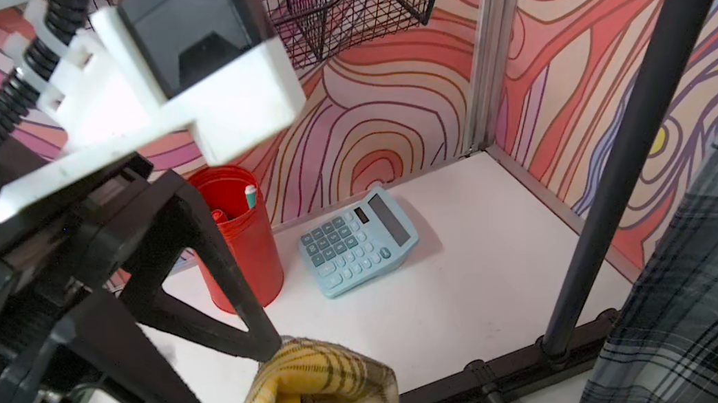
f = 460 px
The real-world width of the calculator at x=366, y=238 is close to 14.8 centimeters.
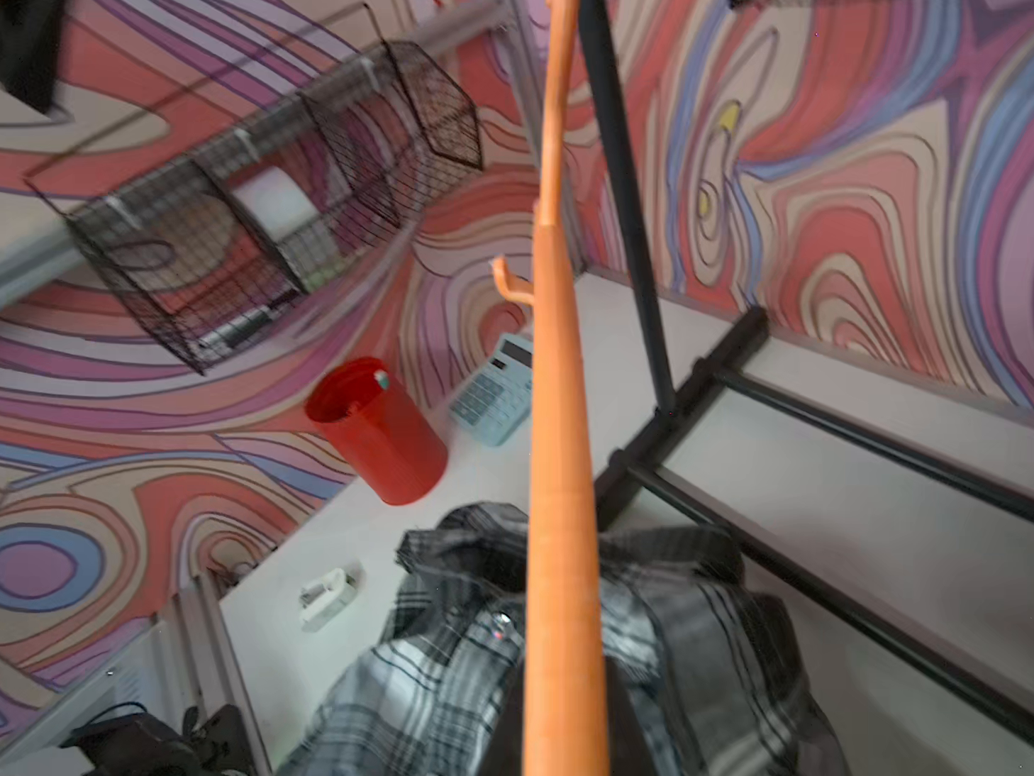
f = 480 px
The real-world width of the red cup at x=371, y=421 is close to 9.8 centimeters.
